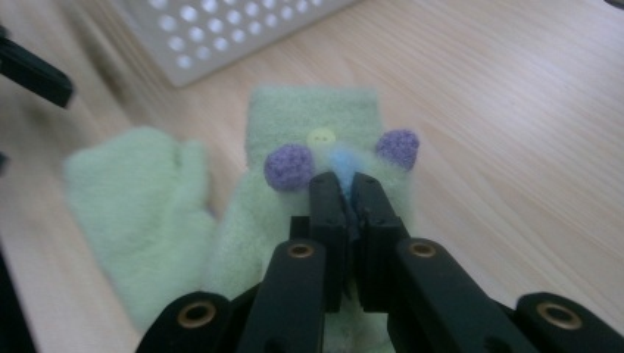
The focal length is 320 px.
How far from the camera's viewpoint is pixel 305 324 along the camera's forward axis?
50 mm

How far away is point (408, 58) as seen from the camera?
0.258 meters

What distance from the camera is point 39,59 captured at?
0.196 meters

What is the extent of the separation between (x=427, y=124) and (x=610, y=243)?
0.123 m

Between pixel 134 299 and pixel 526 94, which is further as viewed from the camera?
pixel 526 94

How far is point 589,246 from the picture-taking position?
0.586ft

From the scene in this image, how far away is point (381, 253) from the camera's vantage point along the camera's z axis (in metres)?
0.076

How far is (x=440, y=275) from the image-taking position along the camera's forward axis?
6.1cm

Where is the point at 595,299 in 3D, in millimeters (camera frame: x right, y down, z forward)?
(147, 64, 165)

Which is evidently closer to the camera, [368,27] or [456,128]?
[456,128]

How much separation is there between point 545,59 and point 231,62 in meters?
0.252

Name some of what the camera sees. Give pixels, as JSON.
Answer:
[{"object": "trimmed sock", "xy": [324, 138]}]

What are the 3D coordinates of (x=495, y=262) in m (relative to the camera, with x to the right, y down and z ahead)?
(0.101, 0.048, 0.175)

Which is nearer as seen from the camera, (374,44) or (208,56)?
(208,56)

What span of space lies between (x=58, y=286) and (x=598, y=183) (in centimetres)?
32.3

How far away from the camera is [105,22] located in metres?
0.288

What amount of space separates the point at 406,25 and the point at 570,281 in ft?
0.736

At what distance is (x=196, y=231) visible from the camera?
0.565 feet
